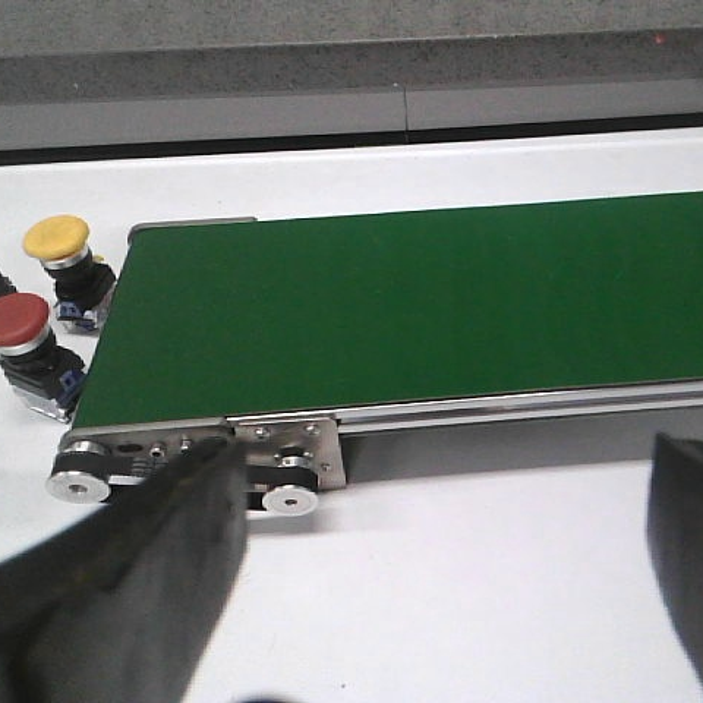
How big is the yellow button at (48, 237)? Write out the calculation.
Actual size: about 3.7 cm
Opposite edges: (24, 237), (87, 237)
Size in pixels = 87 - 24 = 63 px
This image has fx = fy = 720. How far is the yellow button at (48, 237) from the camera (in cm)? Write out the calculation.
Depth = focal length * actual size / size in pixels = 720 * 3.7 / 63 = 42.3 cm
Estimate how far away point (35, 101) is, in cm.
58.1
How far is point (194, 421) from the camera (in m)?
0.351
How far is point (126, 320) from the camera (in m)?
0.400
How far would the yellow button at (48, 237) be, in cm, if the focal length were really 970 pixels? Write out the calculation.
Depth = focal length * actual size / size in pixels = 970 * 3.7 / 63 = 57.0 cm
